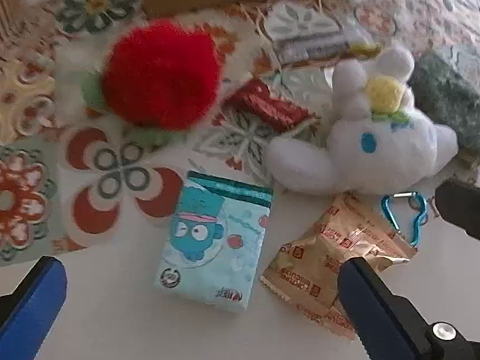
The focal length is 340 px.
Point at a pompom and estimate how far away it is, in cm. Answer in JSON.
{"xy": [164, 77], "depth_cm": 19.6}
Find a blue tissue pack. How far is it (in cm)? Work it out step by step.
Location: (214, 245)
Endpoints: (169, 229), (260, 252)
Apparent size = √((260 − 169)² + (252 − 229)²) = 94 px
Actual size ≈ 5.1 cm
Depth = focal length × actual size / apparent size = 340 × 5.1 / 94 = 18.4 cm
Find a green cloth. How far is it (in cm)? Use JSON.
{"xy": [465, 114], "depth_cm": 22.2}
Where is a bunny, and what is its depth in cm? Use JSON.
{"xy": [368, 142], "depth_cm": 18.5}
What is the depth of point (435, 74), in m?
0.239
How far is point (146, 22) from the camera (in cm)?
30.4
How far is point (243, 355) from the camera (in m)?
0.175
